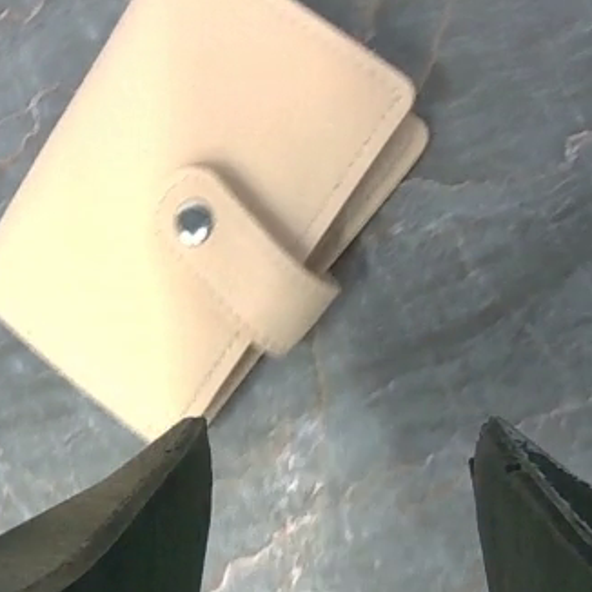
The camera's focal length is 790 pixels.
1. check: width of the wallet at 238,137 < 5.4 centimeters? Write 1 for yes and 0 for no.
0
